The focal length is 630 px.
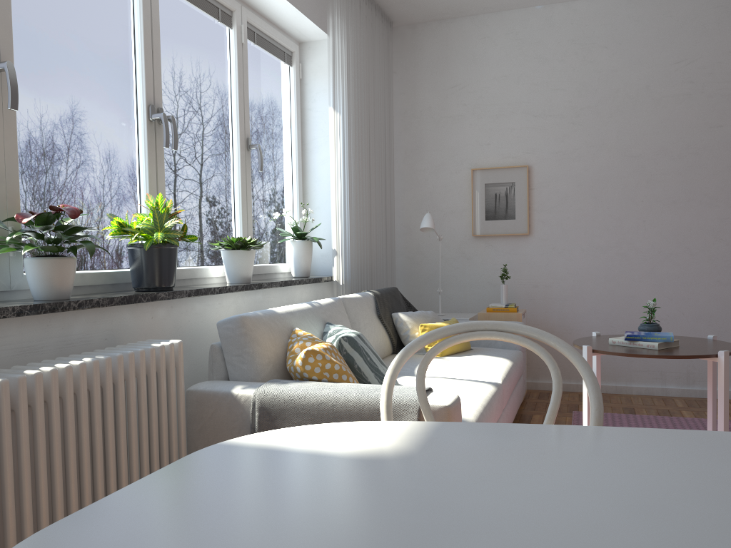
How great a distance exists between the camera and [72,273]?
201 cm

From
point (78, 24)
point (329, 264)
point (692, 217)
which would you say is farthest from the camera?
point (692, 217)

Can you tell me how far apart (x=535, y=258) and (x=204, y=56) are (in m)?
2.87

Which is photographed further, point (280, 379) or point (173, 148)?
point (173, 148)

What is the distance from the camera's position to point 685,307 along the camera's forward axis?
4.53 meters

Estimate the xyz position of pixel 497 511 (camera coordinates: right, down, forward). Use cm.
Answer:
(14, 24, 68)

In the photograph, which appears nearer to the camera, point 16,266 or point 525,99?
point 16,266

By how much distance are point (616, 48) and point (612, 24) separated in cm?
18

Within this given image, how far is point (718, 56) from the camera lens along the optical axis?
4.38 metres

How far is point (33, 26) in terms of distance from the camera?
2.16 metres

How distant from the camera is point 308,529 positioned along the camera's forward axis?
0.65 metres

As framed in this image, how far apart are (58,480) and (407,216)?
12.6 feet

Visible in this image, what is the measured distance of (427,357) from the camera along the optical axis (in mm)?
1212

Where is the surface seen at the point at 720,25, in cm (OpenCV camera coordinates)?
(245, -179, 437)

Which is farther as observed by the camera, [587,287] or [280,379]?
[587,287]

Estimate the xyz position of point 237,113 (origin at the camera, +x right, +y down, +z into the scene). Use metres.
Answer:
(-0.68, -0.91, 3.36)

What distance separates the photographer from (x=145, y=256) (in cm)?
239

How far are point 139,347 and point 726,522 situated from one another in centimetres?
175

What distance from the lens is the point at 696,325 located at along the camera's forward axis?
451 cm

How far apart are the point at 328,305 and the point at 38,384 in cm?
164

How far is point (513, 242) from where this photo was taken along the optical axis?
490cm

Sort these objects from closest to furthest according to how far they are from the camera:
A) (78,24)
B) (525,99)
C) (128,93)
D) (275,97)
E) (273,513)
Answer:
(273,513) < (78,24) < (128,93) < (275,97) < (525,99)

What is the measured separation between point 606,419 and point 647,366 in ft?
2.99
